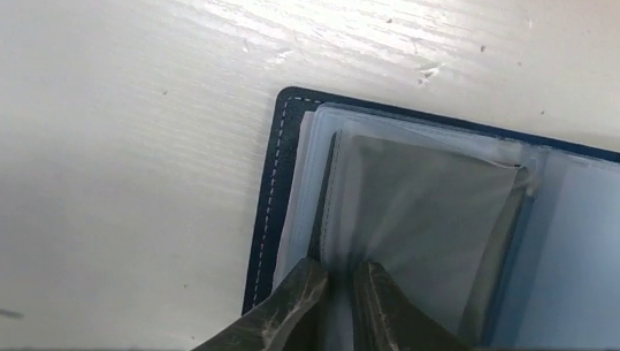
distance camera the point at column 105, row 65
A: 29 cm
B: 53 cm
C: 16 cm
C: 16 cm
What's the distance to the point at column 291, row 45 from the camera position?
A: 15 cm
B: 25 cm
A: 15 cm
What distance separates the point at column 525, row 52 from the camera?
A: 34 cm
B: 14 cm
C: 22 cm
D: 52 cm
B: 14 cm
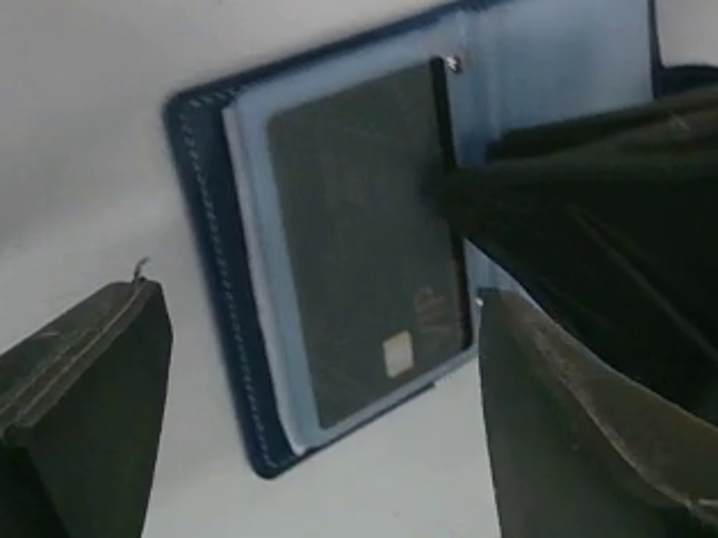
distance camera the point at column 682, row 28
A: 44 cm
B: 31 cm
B: 31 cm
What's the distance to the point at column 188, row 42 from the camera position?
A: 33 cm
B: 50 cm
C: 21 cm
D: 14 cm
C: 21 cm
What distance separates the point at column 580, row 28 from the camera?
A: 15 cm
B: 27 cm
C: 8 cm
D: 50 cm
B: 27 cm
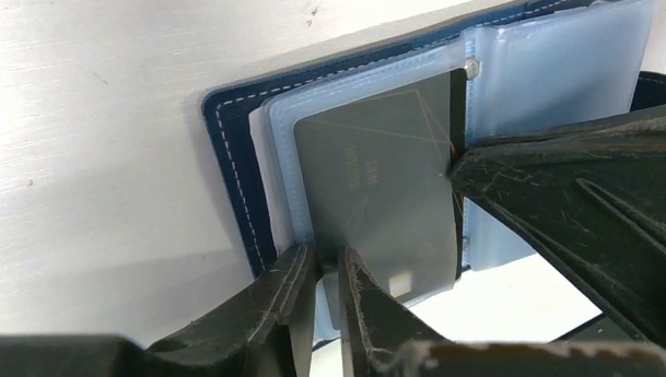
distance camera the point at column 207, row 333
A: 28 cm
B: 18 cm
C: 12 cm
D: 8 cm
D: 8 cm
What's the distance to the point at column 44, row 126 from the camera position?
A: 5 cm
B: 11 cm
B: 11 cm
What distance separates the point at column 565, row 11 from the camera?
A: 15 cm
B: 8 cm
C: 4 cm
A: 15 cm
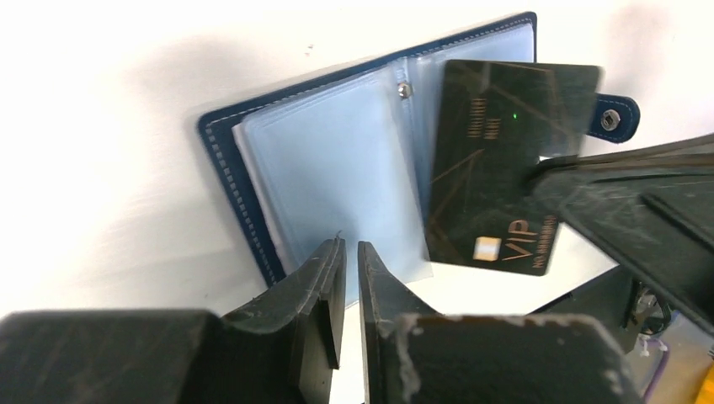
distance camera the point at column 653, row 21
A: 48 cm
B: 22 cm
B: 22 cm
What's the distance to the point at column 203, row 231 from the camera position?
A: 24 cm
B: 13 cm
B: 13 cm
What distance separates the point at column 141, row 218 from the camera?
A: 5 cm
B: 20 cm
C: 12 cm
D: 8 cm
C: 12 cm
